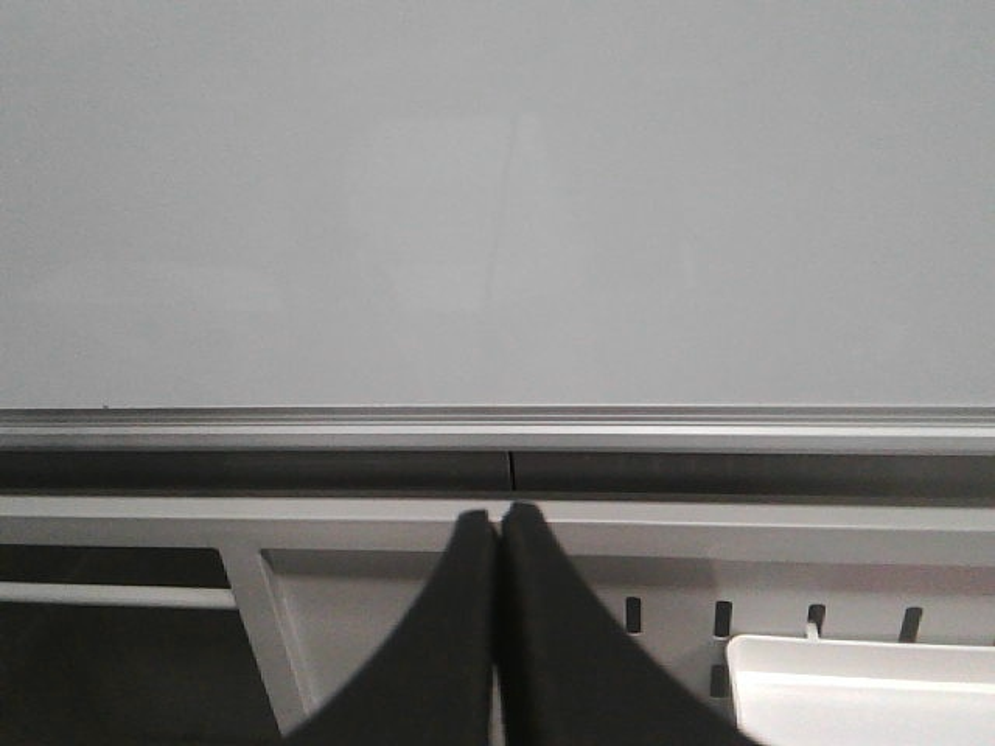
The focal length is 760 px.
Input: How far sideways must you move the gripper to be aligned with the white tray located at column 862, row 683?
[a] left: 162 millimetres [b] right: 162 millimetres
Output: b
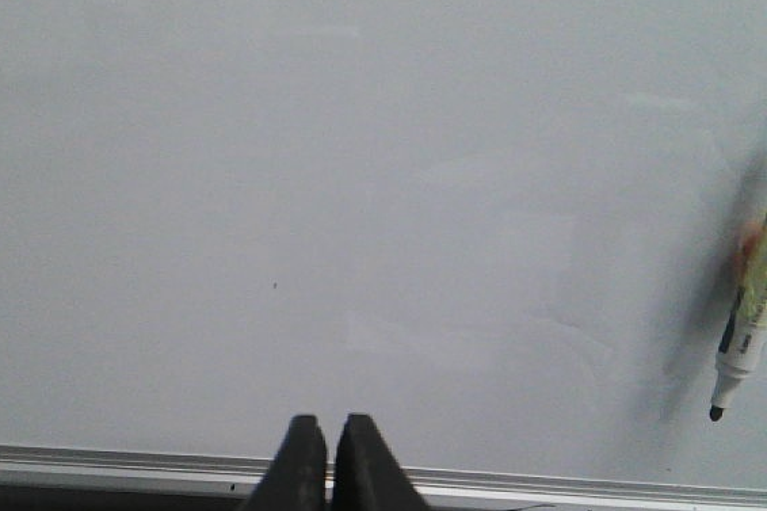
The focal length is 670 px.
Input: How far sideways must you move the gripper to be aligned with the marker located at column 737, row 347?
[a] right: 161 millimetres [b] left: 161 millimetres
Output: a
